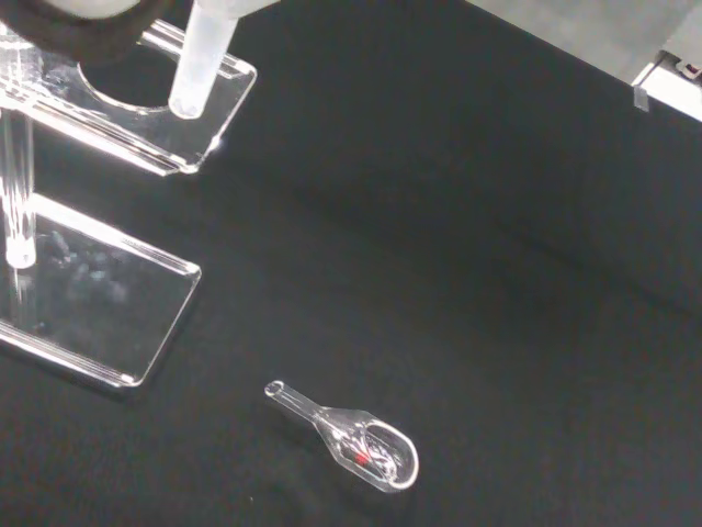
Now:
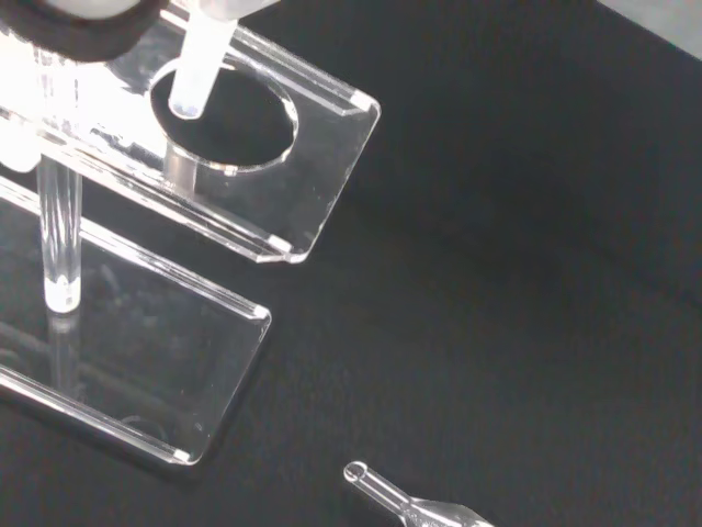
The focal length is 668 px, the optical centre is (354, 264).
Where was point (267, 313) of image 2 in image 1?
[197, 269]
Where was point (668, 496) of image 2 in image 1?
[543, 407]
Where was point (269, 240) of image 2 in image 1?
[170, 157]
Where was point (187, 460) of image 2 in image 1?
[131, 382]
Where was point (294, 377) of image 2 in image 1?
[222, 318]
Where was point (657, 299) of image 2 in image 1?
[537, 254]
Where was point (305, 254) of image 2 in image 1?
[195, 165]
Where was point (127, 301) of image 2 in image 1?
[76, 259]
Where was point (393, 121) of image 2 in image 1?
[306, 114]
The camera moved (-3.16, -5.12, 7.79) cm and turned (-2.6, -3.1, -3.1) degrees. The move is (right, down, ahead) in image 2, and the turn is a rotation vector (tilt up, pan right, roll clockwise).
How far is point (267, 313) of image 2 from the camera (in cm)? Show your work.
In image 1: (197, 269)
Lens distortion: small
Without the rotation = (197, 269) rotated by (2.6, 3.1, 3.1) degrees = (235, 231)
Parallax in y = 231 - 313 = -82 px
Pixels from centre = 231 - 264 = -33 px
Depth = (focal length * move down - pixels from centre * move ahead) / parallax = (668 * (-5.12) - (-33) * 7.79) / (-82) = (-3420.16 - (-257.07)) / (-82) = -3163.09 / (-82) = 38.6 cm
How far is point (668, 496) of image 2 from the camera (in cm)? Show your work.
In image 1: (543, 407)
Lens distortion: small
Without the rotation = (543, 407) rotated by (2.6, 3.1, 3.1) degrees = (573, 389)
Parallax in y = 389 - 496 = -107 px
Pixels from centre = 389 - 264 = 125 px
Depth = (focal length * move down - pixels from centre * move ahead) / parallax = (668 * (-5.12) - 125 * 7.79) / (-107) = (-3420.16 - 973.75) / (-107) = -4393.91 / (-107) = 41.1 cm
